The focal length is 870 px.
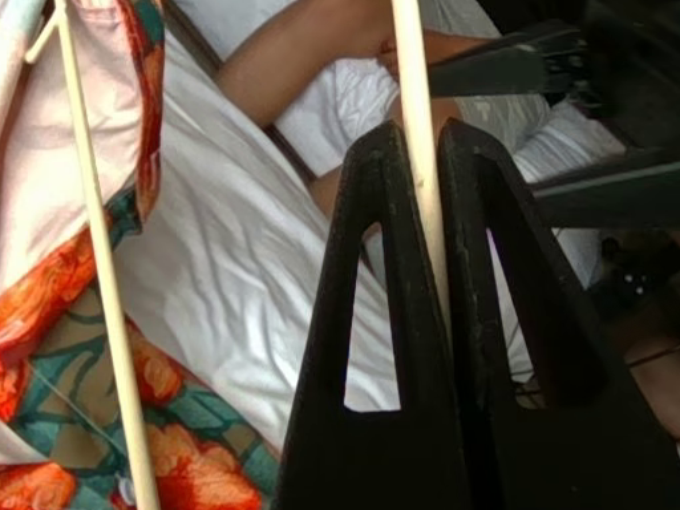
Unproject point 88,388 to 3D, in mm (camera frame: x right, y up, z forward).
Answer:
(-112, -59, 388)

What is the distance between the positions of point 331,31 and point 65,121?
101.0 centimetres

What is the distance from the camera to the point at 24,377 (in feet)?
1.203

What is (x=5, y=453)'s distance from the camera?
399mm

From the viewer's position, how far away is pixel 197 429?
0.513m

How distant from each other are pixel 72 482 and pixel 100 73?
0.581 ft

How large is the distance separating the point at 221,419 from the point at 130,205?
0.654 ft

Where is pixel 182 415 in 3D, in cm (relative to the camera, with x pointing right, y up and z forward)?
(-9.3, -9.4, 51.6)

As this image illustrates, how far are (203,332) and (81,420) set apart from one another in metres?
0.223

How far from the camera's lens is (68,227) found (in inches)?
13.82

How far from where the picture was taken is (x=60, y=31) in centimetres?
31.4

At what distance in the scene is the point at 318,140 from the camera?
136.7 cm

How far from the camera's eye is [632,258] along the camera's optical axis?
1.408m

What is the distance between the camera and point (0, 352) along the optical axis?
13.69 inches

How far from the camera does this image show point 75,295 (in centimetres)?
36.7

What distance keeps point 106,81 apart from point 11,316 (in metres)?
0.102

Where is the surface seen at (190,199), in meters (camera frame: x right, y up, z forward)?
(-0.118, 0.044, 0.681)
